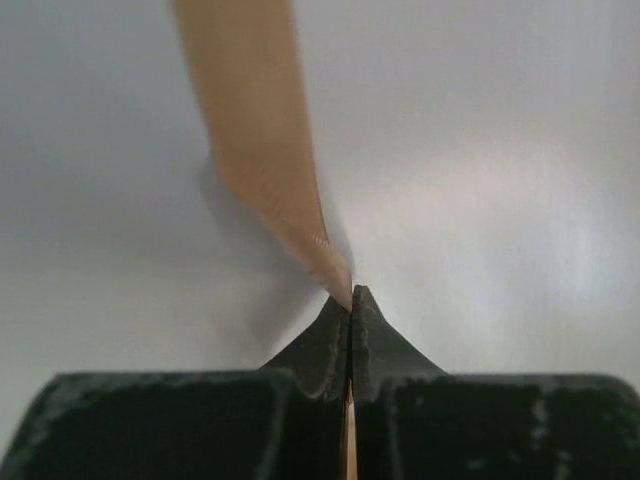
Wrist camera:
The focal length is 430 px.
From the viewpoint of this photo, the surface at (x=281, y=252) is 13.6 cm away.
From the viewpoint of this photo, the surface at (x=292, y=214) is 12.9 cm away.
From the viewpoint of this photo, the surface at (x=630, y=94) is 12.6 cm away.
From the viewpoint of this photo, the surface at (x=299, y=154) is 11.9 cm away.
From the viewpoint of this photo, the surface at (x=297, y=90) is 10.8 cm away.
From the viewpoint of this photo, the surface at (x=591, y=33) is 11.2 cm away.
